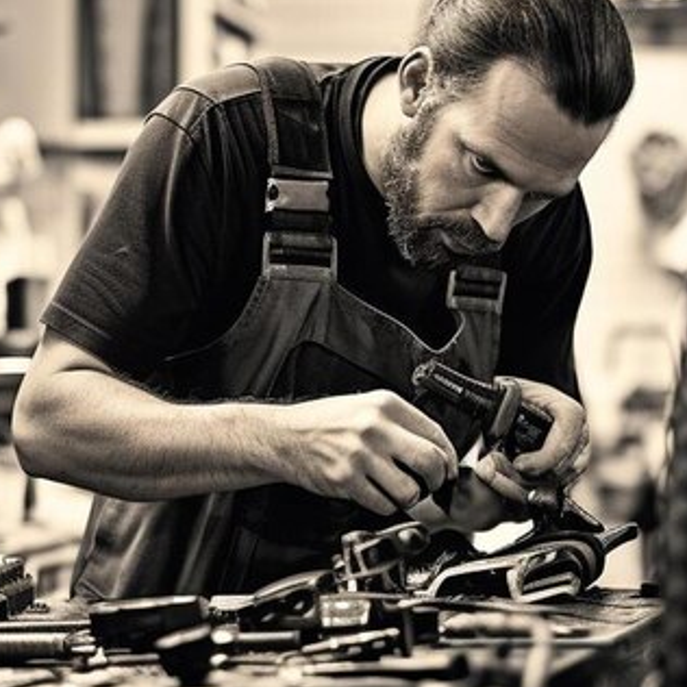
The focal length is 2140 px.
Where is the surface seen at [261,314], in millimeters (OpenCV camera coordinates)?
(-95, -34, 2502)

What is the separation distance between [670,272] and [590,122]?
399 centimetres

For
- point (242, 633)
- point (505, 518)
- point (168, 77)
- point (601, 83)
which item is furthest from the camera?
point (168, 77)

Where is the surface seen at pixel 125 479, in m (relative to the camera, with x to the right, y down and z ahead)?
(-0.24, 0.15, 2.38)

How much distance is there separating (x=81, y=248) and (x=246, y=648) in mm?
763

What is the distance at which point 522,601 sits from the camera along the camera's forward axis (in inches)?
81.6

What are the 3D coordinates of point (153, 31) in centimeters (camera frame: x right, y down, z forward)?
(-51, -84, 581)

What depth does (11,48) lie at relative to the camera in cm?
592

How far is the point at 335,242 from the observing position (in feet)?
8.34

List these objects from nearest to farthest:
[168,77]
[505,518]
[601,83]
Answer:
[601,83]
[505,518]
[168,77]

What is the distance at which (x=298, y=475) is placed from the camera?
218 cm

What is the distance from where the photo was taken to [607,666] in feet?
5.88

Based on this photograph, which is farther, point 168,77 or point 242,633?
point 168,77

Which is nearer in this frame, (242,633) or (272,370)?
(242,633)

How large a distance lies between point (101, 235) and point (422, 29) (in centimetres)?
45

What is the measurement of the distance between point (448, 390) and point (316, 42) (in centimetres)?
436

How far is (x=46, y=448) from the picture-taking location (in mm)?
2411

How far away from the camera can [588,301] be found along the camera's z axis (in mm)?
6364

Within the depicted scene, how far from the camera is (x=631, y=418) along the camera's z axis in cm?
611

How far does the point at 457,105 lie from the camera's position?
2389mm

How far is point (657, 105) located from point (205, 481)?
4.20 meters

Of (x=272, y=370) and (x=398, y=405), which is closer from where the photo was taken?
(x=398, y=405)

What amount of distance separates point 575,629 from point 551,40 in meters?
0.73
